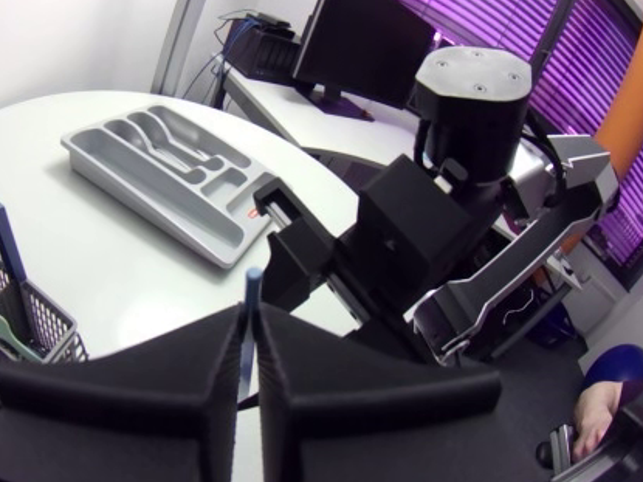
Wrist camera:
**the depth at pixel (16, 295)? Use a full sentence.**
The range from the camera to pixel (16, 295) is 21 centimetres.

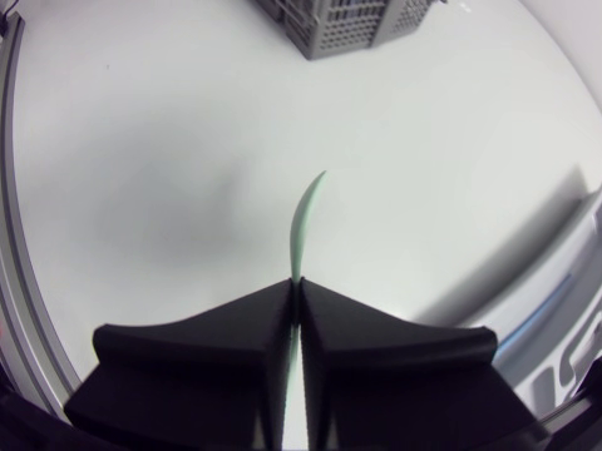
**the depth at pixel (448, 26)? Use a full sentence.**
The range from the camera to pixel (448, 26) is 26 centimetres.

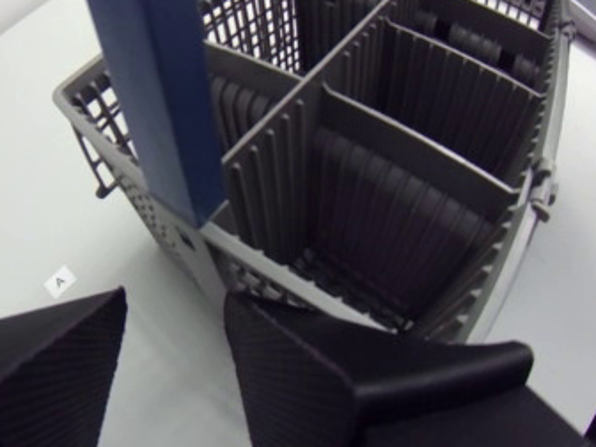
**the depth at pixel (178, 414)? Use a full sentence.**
The range from the camera to pixel (178, 414) is 17 centimetres.

